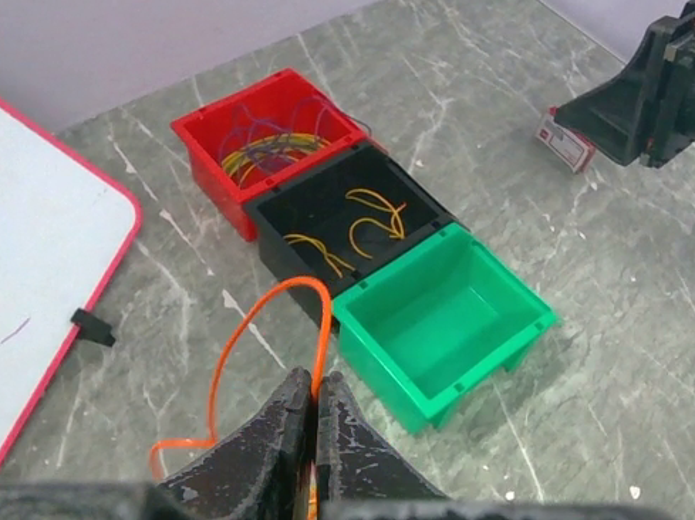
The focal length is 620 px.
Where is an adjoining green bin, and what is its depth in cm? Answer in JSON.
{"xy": [444, 318], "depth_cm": 57.3}
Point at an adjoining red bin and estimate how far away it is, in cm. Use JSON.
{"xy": [280, 103], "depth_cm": 63.7}
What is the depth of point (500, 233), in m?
0.631
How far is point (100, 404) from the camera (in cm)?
50.8
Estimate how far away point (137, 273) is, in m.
0.575
